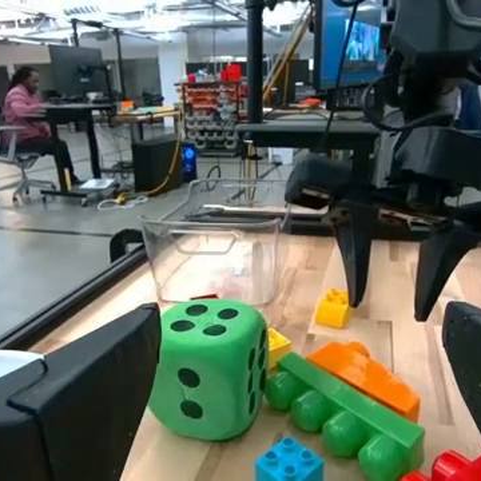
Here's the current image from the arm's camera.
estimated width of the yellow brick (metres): 0.04
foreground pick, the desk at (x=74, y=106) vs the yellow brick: yellow brick
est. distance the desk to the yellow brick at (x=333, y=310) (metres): 3.81
